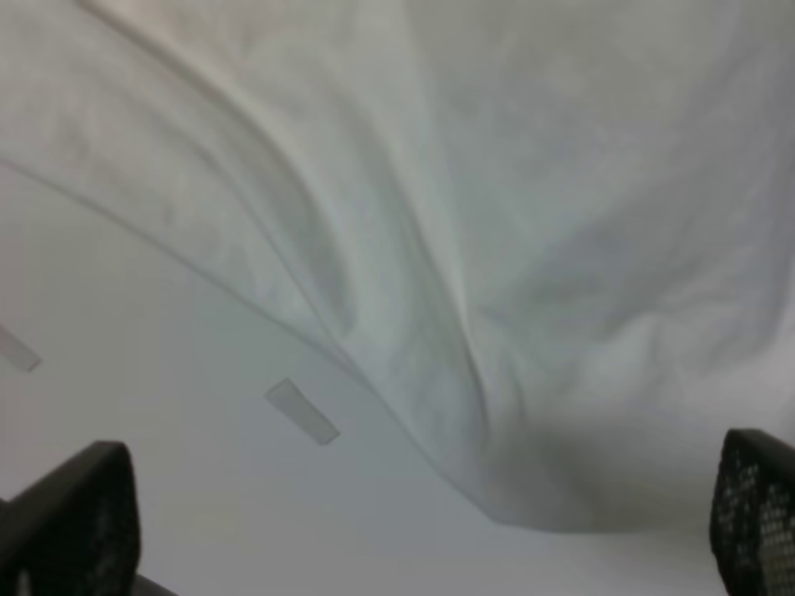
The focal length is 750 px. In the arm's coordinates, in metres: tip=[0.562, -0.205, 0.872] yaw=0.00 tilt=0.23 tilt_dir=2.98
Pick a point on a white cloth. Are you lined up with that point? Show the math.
White cloth: pixel (514, 205)
Going straight down, the gripper lands at: (487, 254)
Gap right in the image ≈ 0.007 m
Gap up in the image ≈ 0.016 m
Image right, in the arm's axes = (cos(yaw), sin(yaw)) = (cos(0.00), sin(0.00)) = (1.000, 0.000)
Image up, in the arm's axes = (-sin(yaw), cos(yaw)) = (0.000, 1.000)
Move = gap right · image right + gap up · image up = 0.007 · (1.000, 0.000) + 0.016 · (0.000, 1.000) = (0.007, 0.016) m
New position = tip + move = (0.562, -0.205) + (0.007, 0.016) = (0.569, -0.189) m
Length of the move = √(0.007² + 0.016²) = 0.017 m
Lined up (within 0.02 m)? 0.017 < 0.02, so yes
